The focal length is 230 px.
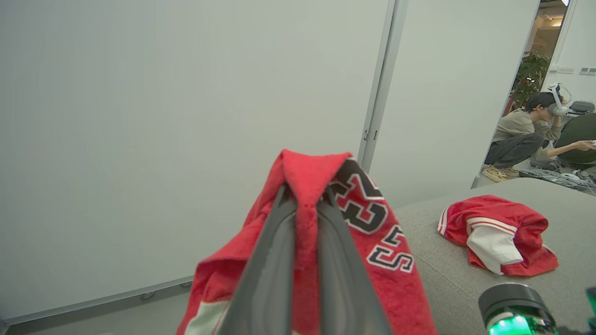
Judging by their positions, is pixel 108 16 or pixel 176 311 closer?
pixel 108 16

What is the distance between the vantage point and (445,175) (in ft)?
3.704

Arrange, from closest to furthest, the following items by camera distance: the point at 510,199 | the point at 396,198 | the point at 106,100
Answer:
the point at 106,100
the point at 510,199
the point at 396,198

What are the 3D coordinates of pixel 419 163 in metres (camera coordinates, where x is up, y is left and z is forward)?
(-0.015, -0.527, 0.983)

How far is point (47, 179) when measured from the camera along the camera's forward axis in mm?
403

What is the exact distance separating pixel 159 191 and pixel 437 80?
98.3 cm

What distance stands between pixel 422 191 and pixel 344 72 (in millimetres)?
756

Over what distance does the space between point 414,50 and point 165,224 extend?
904 millimetres

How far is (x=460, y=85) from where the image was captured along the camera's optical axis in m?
0.922

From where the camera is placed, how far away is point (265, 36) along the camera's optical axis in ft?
1.663

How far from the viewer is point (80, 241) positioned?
0.466 meters

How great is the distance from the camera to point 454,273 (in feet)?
1.320

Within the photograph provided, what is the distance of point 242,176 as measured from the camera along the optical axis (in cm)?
60.5

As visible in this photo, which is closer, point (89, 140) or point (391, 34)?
point (89, 140)

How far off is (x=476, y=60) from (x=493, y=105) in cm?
34.8

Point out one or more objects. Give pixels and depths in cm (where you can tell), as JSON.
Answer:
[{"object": "person", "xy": [521, 134], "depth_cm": 181.3}, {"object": "grey seat", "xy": [466, 289], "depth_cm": 37.6}, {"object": "red jersey", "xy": [386, 251]}]

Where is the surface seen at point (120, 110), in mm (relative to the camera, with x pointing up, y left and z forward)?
(95, 345, 425)

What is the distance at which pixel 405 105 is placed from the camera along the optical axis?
2.677 ft
